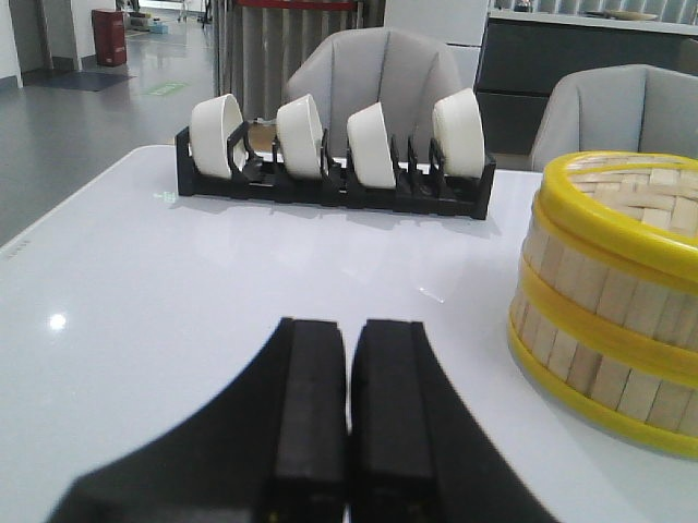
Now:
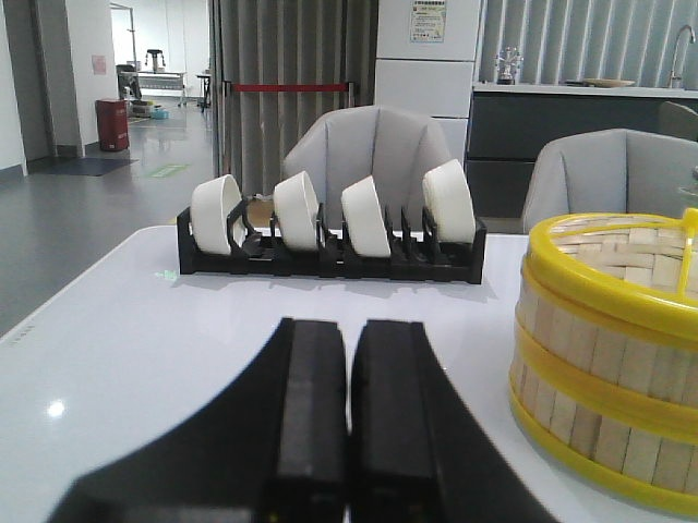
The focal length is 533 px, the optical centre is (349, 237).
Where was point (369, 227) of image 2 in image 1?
[374, 156]
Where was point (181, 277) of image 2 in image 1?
[180, 199]
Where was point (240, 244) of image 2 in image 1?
[240, 168]
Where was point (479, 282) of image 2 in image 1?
[483, 218]
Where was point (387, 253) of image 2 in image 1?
[392, 184]
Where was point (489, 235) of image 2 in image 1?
[497, 171]
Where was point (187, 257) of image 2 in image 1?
[186, 179]
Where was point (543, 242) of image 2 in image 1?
[559, 179]
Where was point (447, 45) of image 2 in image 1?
out of view
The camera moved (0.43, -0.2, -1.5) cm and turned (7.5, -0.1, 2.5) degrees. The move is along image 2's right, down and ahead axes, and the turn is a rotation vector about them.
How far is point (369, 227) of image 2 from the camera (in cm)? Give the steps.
Match in image 1: (374, 156)
Lens distortion: small
Without the rotation = (374, 156) rotated by (-7.5, 0.1, -2.5) degrees = (373, 225)
Disparity in x = 373 - 369 = 4 px, too small to triangulate
Estimated depth ~ 69.5 cm
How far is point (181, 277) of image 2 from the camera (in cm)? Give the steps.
Match in image 1: (180, 199)
Lens distortion: small
Without the rotation = (180, 199) rotated by (-7.5, 0.1, -2.5) degrees = (181, 276)
Disparity in y = 276 - 277 = -1 px, too small to triangulate
Estimated depth ~ 70.2 cm
